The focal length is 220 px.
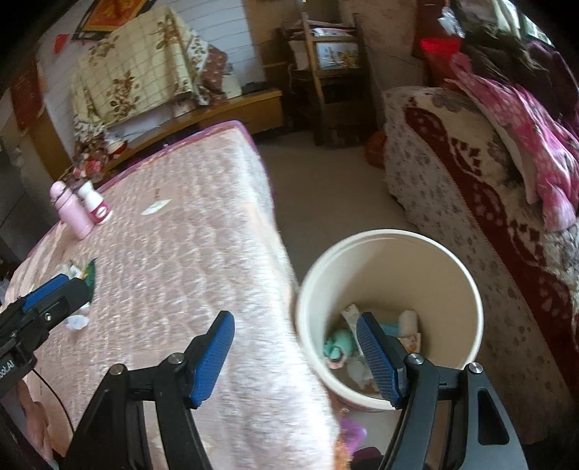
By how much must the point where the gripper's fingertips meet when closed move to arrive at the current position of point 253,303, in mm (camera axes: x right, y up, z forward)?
(-39, -9, 74)

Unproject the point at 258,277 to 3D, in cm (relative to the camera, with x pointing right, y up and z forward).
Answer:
(-3.5, -2.3, 22.1)

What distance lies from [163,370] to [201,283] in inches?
6.79

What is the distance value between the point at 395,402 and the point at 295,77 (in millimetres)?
1655

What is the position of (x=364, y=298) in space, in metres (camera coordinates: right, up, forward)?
(0.153, -0.095, 0.454)

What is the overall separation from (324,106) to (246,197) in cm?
109.3

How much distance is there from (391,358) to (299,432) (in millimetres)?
112

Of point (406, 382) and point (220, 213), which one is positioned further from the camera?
point (220, 213)

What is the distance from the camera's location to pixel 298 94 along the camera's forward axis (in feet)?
4.275

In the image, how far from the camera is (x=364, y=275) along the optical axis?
1.313 ft

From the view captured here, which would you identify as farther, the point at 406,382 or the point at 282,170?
the point at 282,170

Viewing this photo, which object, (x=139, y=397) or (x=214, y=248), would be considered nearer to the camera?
(x=139, y=397)

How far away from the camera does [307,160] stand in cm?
122.8

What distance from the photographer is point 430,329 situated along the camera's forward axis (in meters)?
0.364

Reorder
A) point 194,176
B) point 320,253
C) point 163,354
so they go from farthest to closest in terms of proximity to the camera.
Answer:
1. point 320,253
2. point 194,176
3. point 163,354

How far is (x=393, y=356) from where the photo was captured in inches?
2.95

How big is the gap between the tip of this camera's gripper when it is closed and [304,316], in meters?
0.153

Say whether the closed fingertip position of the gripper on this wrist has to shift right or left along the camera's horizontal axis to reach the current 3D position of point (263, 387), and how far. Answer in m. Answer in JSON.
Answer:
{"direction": "left", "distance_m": 0.024}

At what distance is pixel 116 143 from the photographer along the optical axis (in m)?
1.054

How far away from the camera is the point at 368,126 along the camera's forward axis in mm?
1180

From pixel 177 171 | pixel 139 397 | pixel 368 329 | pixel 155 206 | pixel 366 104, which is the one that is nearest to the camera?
pixel 139 397

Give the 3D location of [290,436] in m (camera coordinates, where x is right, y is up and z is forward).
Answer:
(-0.002, -0.136, 0.124)

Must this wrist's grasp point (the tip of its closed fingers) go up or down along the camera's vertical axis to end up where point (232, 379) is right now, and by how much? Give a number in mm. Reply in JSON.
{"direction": "down", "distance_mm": 67}

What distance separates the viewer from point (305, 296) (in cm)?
29.3

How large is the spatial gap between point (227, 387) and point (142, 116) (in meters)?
1.847

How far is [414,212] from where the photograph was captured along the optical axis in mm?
739

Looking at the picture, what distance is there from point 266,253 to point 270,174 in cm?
105.4
